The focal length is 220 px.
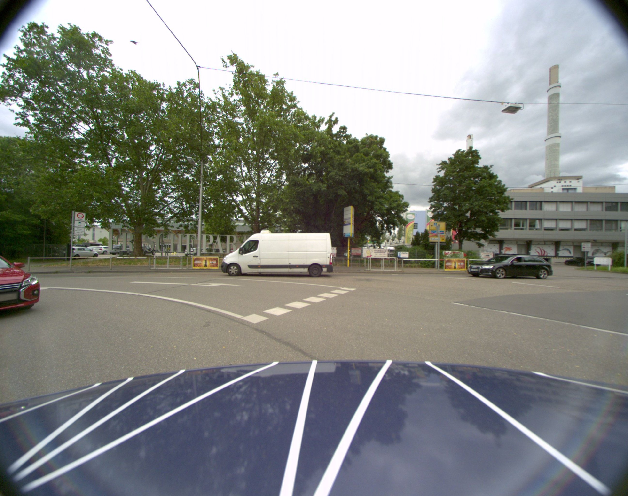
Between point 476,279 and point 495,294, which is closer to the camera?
point 495,294

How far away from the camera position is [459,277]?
14.0 meters

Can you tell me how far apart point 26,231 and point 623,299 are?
42086mm

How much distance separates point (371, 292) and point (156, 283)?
371 inches

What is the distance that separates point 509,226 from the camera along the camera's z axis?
130 ft

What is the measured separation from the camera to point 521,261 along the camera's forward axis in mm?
13361

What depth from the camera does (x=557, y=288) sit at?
10.1 m

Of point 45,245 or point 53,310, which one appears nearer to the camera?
point 53,310

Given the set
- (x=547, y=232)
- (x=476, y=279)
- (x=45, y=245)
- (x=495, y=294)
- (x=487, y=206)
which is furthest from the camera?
(x=547, y=232)

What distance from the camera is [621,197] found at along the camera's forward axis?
125ft

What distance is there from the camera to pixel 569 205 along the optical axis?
127ft

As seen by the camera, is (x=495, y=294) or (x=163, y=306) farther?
(x=495, y=294)

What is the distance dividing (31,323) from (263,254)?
7.84m

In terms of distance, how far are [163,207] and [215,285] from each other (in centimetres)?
1613

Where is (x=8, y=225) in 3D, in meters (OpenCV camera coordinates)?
(-31.85, -2.58, 22.89)

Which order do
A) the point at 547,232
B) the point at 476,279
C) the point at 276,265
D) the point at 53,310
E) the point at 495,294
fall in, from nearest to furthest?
the point at 53,310 < the point at 495,294 < the point at 276,265 < the point at 476,279 < the point at 547,232

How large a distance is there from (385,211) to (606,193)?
48.7 meters

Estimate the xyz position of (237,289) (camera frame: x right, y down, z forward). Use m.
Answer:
(-3.02, 1.52, 8.54)

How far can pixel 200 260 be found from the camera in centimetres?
1595

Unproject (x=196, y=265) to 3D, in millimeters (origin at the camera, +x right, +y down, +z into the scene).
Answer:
(-8587, 1107, 15913)

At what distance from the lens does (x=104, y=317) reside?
16.9ft

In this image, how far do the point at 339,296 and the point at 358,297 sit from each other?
2.07ft

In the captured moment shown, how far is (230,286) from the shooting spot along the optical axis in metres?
9.22
